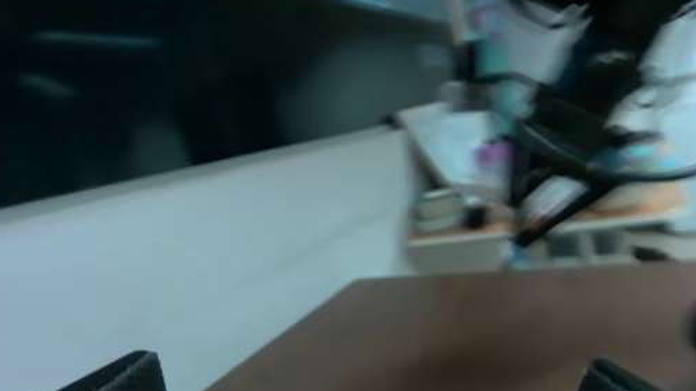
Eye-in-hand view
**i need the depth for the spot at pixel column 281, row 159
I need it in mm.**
1119 mm

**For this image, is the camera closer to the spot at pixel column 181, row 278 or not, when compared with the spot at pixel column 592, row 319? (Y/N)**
N

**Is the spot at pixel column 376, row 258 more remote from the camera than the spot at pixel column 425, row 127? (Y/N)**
N

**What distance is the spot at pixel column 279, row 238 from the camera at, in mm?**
1055 mm

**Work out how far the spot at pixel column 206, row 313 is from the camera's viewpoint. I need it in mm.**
860 mm

